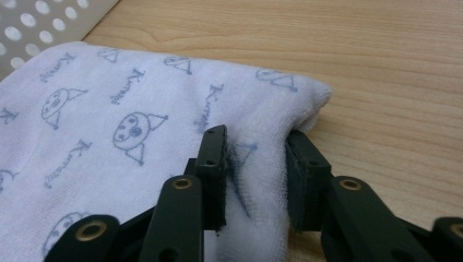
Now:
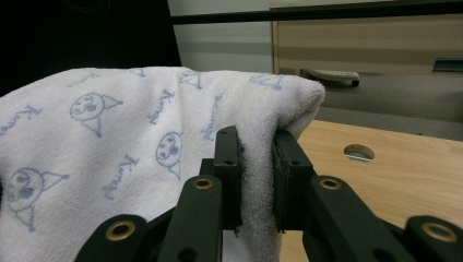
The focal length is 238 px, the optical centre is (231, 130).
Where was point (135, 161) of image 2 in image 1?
moved
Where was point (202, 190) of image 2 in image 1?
on the gripper
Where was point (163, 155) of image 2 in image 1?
moved
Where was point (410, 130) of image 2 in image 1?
out of view
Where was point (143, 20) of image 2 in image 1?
out of view
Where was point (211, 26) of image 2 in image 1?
out of view
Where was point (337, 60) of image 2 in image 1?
out of view
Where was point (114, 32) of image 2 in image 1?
out of view
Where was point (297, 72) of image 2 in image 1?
out of view
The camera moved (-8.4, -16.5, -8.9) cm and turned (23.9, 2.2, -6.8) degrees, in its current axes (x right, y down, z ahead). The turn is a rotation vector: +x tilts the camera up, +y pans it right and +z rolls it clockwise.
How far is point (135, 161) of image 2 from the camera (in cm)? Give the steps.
Same point in image 1: it moved, so can't triangulate
Depth by eye: about 11.7 cm
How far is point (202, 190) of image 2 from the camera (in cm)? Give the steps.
Same point in image 1: it moves with the camera, so can't triangulate
Depth by eye: about 6.5 cm
